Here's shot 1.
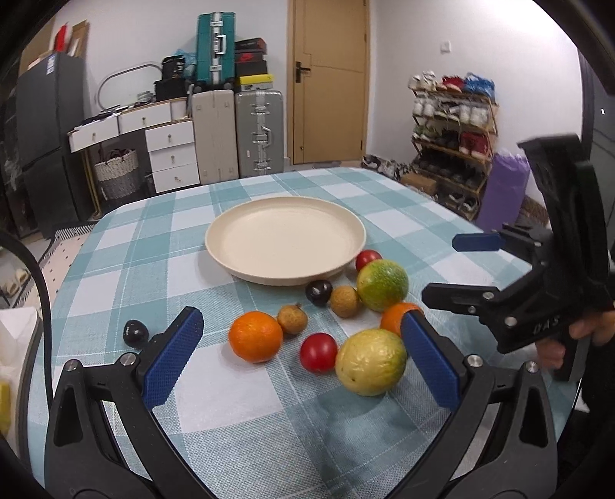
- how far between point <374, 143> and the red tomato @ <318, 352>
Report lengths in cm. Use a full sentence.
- In the real scene, point <374, 143> and the red tomato @ <318, 352> are separated by 308.4 cm, point to point.
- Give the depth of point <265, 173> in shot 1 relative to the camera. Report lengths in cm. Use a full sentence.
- The distance from the camera to point <265, 173> in shot 1 comes out to 202.5 cm.
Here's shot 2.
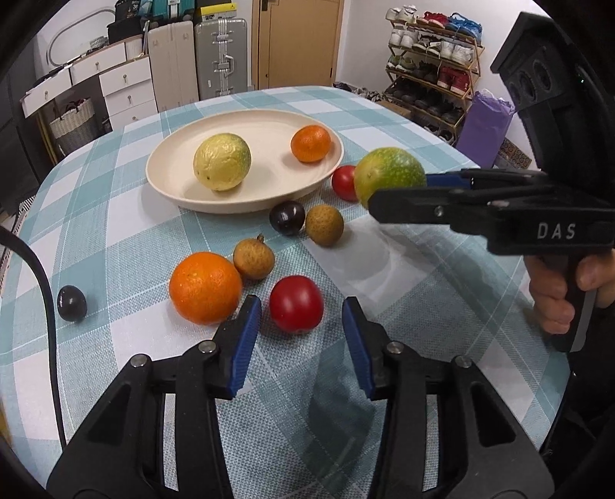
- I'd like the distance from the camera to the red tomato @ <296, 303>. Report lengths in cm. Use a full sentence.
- The distance from the camera to the red tomato @ <296, 303> is 12.7 cm.
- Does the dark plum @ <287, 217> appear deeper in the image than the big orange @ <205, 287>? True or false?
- true
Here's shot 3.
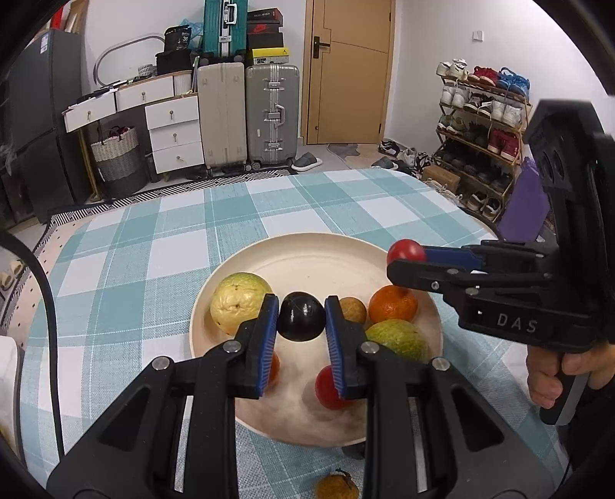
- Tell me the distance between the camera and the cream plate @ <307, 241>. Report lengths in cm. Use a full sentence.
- The distance between the lens and the cream plate @ <307, 241> is 28.1 cm.
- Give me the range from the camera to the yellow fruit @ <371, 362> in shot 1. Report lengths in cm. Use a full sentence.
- In camera coordinates, the yellow fruit @ <371, 362> in shot 1 has a depth of 14.4 cm.
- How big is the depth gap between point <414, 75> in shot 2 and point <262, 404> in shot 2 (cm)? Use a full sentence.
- Compared with point <262, 404> in shot 2, point <414, 75> in shot 2 is farther from the lens by 130.5 cm.
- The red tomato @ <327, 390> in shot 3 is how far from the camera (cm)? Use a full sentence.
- The camera sees the red tomato @ <327, 390> in shot 3 at a depth of 14.4 cm.
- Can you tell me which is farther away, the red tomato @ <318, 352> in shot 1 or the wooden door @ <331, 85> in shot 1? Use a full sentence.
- Of the red tomato @ <318, 352> in shot 1 and the wooden door @ <331, 85> in shot 1, the camera is farther from the wooden door.
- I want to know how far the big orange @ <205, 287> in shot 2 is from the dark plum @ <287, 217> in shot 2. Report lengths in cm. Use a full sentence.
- From the big orange @ <205, 287> in shot 2 to the dark plum @ <287, 217> in shot 2 it is 8.7 cm.
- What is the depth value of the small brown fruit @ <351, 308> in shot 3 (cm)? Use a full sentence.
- The image puts the small brown fruit @ <351, 308> in shot 3 at a depth of 19.8 cm.
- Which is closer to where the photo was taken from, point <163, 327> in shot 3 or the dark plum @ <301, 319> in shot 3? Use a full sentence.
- Comparing how far point <163, 327> in shot 3 and the dark plum @ <301, 319> in shot 3 are from the camera, the nearer is the dark plum @ <301, 319> in shot 3.
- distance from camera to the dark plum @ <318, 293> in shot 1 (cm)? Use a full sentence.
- The distance from the camera to the dark plum @ <318, 293> in shot 1 comes out to 24.8 cm.
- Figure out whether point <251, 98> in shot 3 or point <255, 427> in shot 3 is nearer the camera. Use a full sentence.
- Weighing point <255, 427> in shot 3 against point <251, 98> in shot 3 for camera distance, the nearer is point <255, 427> in shot 3.
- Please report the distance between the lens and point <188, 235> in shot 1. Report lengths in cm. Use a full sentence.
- Point <188, 235> in shot 1 lies at roughly 37.7 cm from the camera.
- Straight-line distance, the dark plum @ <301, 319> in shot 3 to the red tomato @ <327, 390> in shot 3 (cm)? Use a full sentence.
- The Euclidean distance from the dark plum @ <301, 319> in shot 3 to the red tomato @ <327, 390> in shot 3 measures 7.5 cm.
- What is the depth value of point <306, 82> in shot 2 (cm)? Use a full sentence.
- Looking through the camera, point <306, 82> in shot 2 is about 236.8 cm away.
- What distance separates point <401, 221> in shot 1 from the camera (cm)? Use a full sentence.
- From the lens, point <401, 221> in shot 1 is about 41.1 cm away.
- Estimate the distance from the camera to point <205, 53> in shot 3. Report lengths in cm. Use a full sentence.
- From where the picture was taken, point <205, 53> in shot 3 is about 119.9 cm away.
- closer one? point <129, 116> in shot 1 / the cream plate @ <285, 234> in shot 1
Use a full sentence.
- In the depth comparison of point <129, 116> in shot 1 and the cream plate @ <285, 234> in shot 1, the closer one is the cream plate @ <285, 234> in shot 1.
